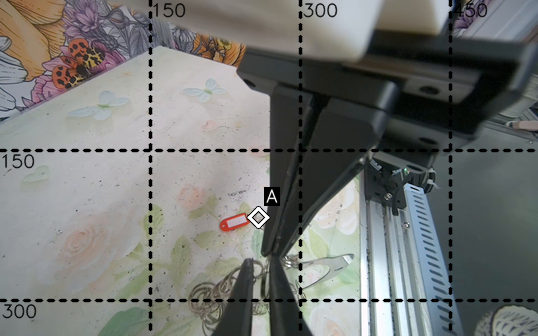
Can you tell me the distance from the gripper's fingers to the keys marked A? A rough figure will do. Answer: 22 centimeters
